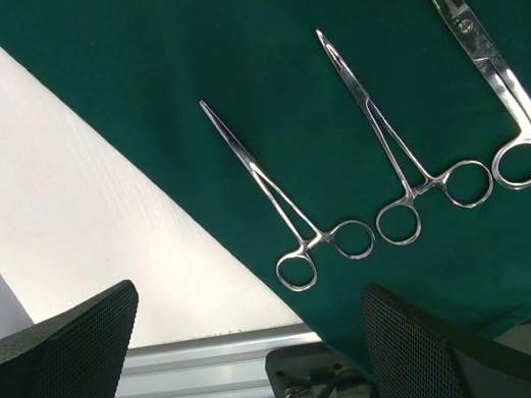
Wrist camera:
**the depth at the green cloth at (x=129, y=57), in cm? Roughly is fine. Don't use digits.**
nineteen centimetres

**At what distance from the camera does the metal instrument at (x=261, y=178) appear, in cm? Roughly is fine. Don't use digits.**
twenty-two centimetres

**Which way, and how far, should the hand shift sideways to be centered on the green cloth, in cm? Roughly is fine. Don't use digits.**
left six centimetres

